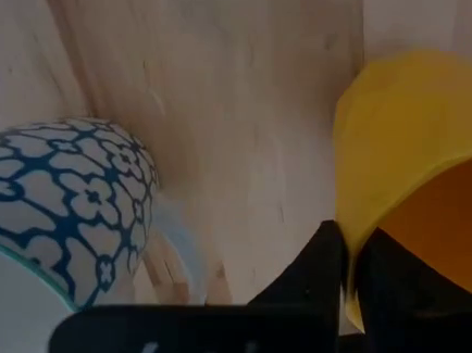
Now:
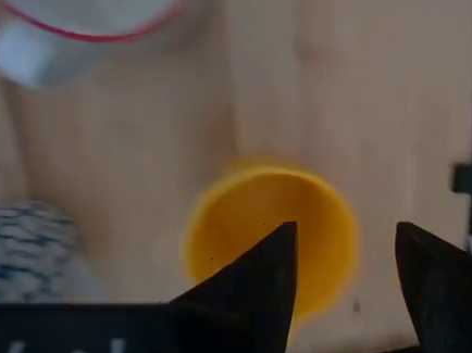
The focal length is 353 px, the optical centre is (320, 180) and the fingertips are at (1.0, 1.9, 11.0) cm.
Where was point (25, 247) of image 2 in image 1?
[91, 185]
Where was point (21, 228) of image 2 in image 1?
[83, 157]
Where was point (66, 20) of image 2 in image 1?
out of view
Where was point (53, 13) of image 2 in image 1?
out of view
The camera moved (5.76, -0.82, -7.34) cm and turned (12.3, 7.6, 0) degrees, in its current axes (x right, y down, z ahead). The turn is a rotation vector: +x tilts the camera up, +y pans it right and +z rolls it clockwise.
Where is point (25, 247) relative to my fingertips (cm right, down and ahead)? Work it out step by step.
Match in image 1: (91, 185)
Lens distortion: small
With the camera's turn undone = (91, 185) rotated by (-12.3, -7.6, 0) degrees = (10, 267)
Disparity in y = 267 - 247 = 20 px
Pixels from centre = 267 - 180 = 87 px
Depth = (focal length * move down - pixels from centre * move ahead) / disparity = (353 * (-0.82) - 87 * (-7.34)) / 20 = (-289.46 - (-638.58)) / 20 = 349.12 / 20 = 17.5 cm
Right of the camera ~ -14.8 cm
Down from the camera ~ 3.4 cm
From the fingertips = (right, down, depth) - fingertips = (-14.8, 3.4, 17.5) - (1.0, 1.9, 11.0) = (-15.8, 1.5, 6.5) cm
Is that point where the fingertips would close? no
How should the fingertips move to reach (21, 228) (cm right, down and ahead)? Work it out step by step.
Match in image 1: (83, 157)
Lens distortion: small, but the point shifts too little to triangulate reliably
Depth by eye ~ 19.1 cm
Right of the camera ~ -16.4 cm
Down from the camera ~ 2.7 cm
From the fingertips = (right, down, depth) - fingertips = (-16.4, 2.7, 19.1) - (1.0, 1.9, 11.0) = (-17.4, 0.8, 8.1) cm
Is that point where the fingertips would close? no
